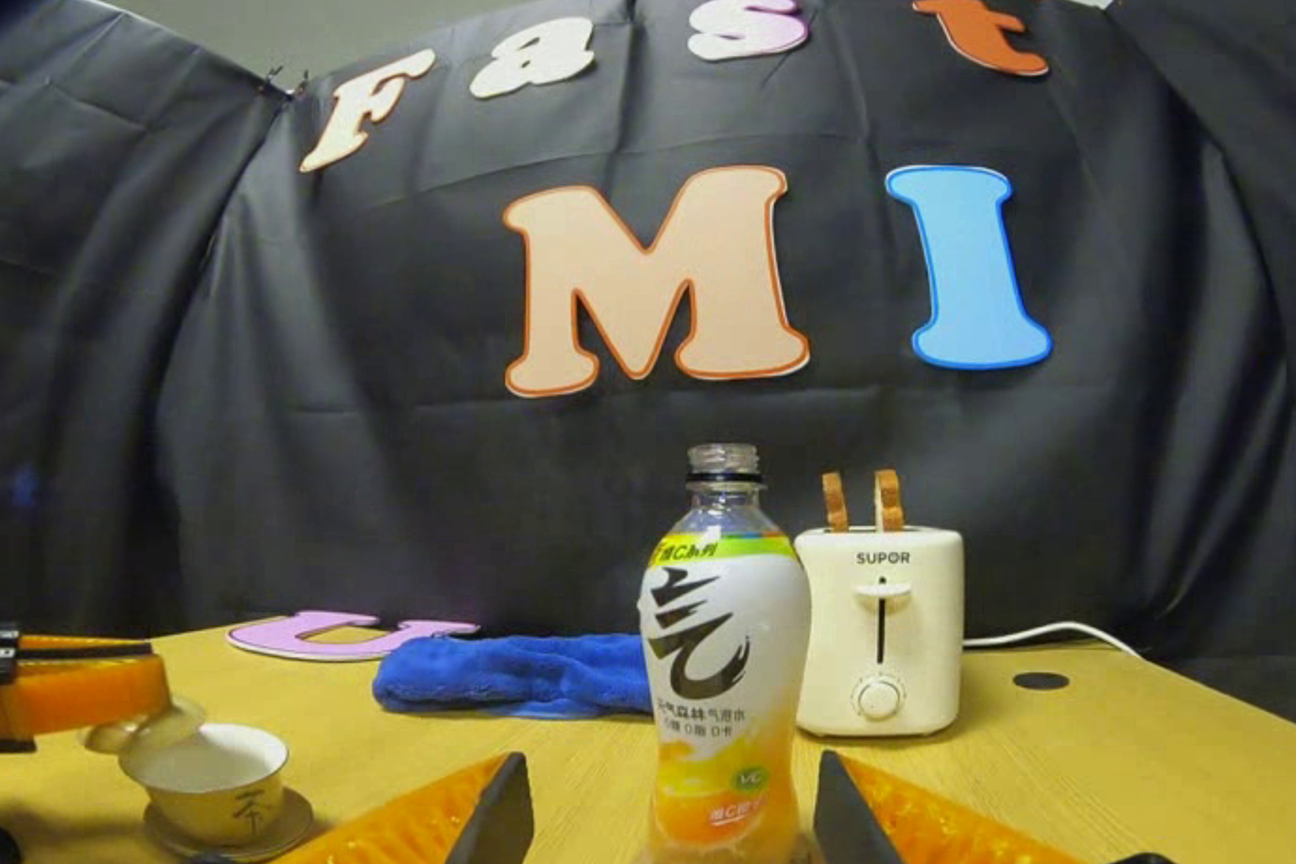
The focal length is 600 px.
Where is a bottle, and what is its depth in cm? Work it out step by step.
Pixel: (724, 605)
Edge pixels: (648, 670), (801, 670)
Size in pixels = 801 - 648 = 153 px
Real size ≈ 5.6 cm
Depth = focal length * real size / size in pixels = 600 * 5.6 / 153 = 22.0 cm
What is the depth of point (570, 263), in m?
0.76
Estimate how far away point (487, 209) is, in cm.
79.2
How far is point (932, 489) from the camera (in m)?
0.71
